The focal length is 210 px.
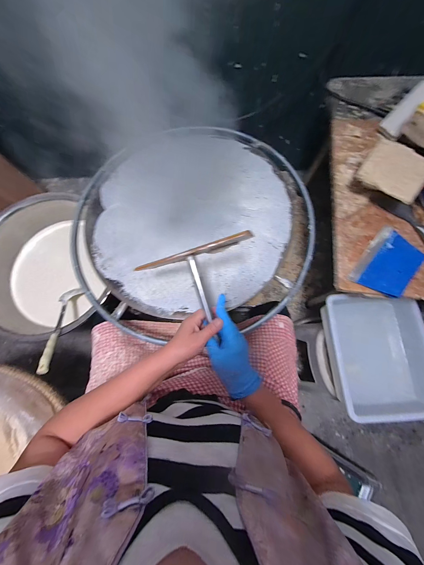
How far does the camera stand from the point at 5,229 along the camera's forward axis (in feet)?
2.614

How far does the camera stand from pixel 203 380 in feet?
1.534

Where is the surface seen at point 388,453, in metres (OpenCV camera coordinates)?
(0.771, 0.746, 0.927)

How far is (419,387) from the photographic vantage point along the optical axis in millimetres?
646

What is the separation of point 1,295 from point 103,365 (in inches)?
23.56

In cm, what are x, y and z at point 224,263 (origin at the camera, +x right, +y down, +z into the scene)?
(3.3, -4.9, 55.3)

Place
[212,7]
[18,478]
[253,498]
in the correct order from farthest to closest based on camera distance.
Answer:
[212,7] > [18,478] > [253,498]

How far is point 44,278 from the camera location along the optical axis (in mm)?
871

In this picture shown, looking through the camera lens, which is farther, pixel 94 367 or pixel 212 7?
pixel 212 7

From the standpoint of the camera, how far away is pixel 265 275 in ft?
1.773

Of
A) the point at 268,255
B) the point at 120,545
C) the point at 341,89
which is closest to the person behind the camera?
the point at 120,545

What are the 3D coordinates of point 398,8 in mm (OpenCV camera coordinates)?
(595, -877, 678)

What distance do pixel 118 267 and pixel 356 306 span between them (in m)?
0.723

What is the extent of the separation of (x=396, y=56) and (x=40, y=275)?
5.113ft

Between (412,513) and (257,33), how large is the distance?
1.878m

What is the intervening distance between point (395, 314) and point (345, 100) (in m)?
0.747

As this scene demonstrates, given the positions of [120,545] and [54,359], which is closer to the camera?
[120,545]

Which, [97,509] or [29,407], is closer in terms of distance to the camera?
[97,509]

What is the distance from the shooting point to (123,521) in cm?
17.1

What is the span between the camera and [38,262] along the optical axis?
861mm

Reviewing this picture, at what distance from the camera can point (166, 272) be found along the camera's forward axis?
550mm

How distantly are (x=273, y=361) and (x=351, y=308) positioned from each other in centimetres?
32.4

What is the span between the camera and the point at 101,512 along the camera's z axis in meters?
0.175
